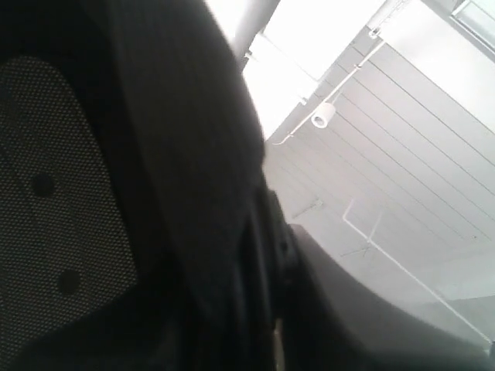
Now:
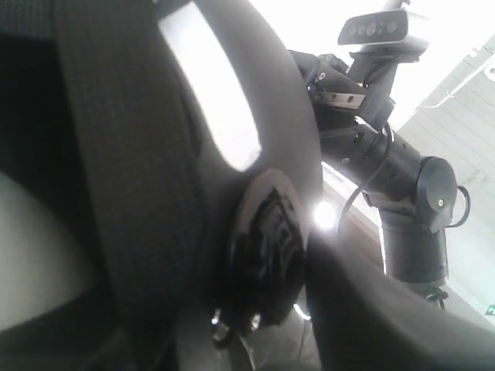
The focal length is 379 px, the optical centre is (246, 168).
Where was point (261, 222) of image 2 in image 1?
moved
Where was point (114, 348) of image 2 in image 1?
on the gripper
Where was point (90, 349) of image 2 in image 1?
on the gripper
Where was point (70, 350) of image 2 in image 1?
on the gripper
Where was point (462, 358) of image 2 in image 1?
on the gripper
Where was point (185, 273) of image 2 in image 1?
on the gripper
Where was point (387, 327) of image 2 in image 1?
on the gripper
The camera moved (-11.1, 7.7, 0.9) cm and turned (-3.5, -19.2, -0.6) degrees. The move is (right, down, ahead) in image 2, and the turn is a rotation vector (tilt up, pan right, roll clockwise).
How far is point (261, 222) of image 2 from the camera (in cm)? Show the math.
Match in image 1: it moved, so can't triangulate
Depth by eye ≈ 9.7 cm
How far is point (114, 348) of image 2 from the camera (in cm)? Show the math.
Match in image 1: it moves with the camera, so can't triangulate
Depth by eye ≈ 5.3 cm
